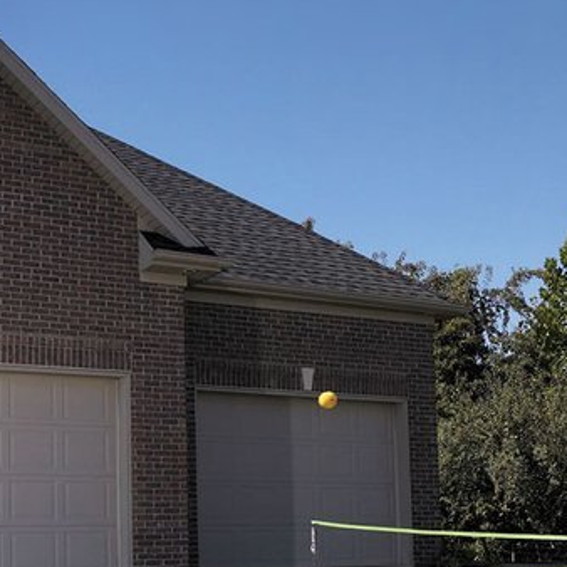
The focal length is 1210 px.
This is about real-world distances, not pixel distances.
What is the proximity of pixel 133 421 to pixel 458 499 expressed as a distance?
9.42 metres

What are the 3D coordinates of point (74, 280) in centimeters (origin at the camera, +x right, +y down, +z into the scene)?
(-261, -3, 1520)

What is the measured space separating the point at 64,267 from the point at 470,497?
10677 mm

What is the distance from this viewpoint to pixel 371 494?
18140 mm

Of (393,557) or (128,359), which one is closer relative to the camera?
(128,359)

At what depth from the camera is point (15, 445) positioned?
1473cm

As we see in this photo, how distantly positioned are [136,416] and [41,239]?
8.27 feet

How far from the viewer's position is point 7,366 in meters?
14.6

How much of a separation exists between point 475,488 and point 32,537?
34.2 ft

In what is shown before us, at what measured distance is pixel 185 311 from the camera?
659 inches

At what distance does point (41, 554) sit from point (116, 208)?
4.49 m

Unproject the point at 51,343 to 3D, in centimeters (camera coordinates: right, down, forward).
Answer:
(-285, 73, 1487)

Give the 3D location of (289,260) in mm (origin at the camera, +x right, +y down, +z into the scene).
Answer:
(90, -344, 18767)

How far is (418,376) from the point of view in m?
18.8

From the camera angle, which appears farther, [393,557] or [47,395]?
[393,557]

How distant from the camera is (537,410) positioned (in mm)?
22139

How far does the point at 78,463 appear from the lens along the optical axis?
15.1 meters

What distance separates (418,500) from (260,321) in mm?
3713

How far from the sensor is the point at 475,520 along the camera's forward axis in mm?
22685

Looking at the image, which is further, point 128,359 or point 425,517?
point 425,517

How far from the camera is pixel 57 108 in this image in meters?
15.3
